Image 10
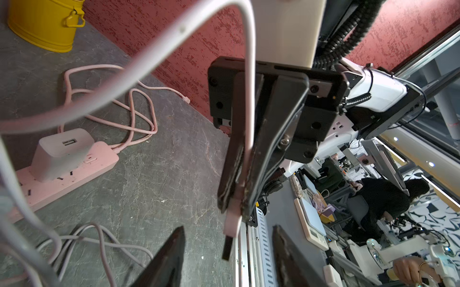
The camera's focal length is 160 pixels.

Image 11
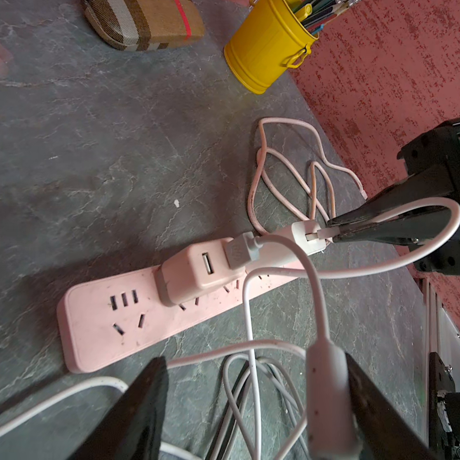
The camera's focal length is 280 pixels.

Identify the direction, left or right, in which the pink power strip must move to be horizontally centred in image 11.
right
